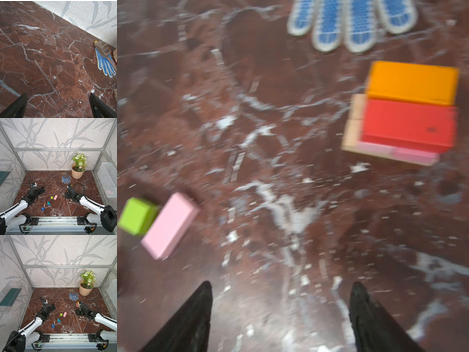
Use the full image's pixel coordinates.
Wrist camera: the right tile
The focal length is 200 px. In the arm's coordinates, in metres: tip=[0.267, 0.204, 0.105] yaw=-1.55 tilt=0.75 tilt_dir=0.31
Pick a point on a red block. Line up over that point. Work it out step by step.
Red block: at (407, 125)
Spot straight below the gripper: (303, 260)
Gap right in the picture ≈ 0.086 m
Gap up in the picture ≈ 0.095 m
Picture right, in the arm's axes = (cos(yaw), sin(yaw)) = (cos(-1.55), sin(-1.55)) = (0.021, -1.000)
Picture up, in the arm's axes = (-sin(yaw), cos(yaw)) = (1.000, 0.021)
Move = gap right × picture right + gap up × picture up = 0.086 × (0.021, -1.000) + 0.095 × (1.000, 0.021) = (0.097, -0.084) m
New position = tip + move = (0.267, 0.204) + (0.097, -0.084) = (0.364, 0.120) m
Length of the move = √(0.097² + (-0.084)²) = 0.128 m
Lined up before moving (within 0.02 m)? 0.128 ≥ 0.02, so no
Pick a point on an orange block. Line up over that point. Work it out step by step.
Orange block: at (412, 82)
Spot straight below the gripper: (303, 260)
Gap right in the picture ≈ 0.094 m
Gap up in the picture ≈ 0.127 m
Picture right, in the arm's axes = (cos(yaw), sin(yaw)) = (cos(-1.55), sin(-1.55)) = (0.021, -1.000)
Picture up, in the arm's axes = (-sin(yaw), cos(yaw)) = (1.000, 0.021)
Move = gap right × picture right + gap up × picture up = 0.094 × (0.021, -1.000) + 0.127 × (1.000, 0.021) = (0.129, -0.091) m
New position = tip + move = (0.267, 0.204) + (0.129, -0.091) = (0.396, 0.113) m
Length of the move = √(0.129² + (-0.091)²) = 0.158 m
Lined up before moving (within 0.02 m)? 0.158 ≥ 0.02, so no
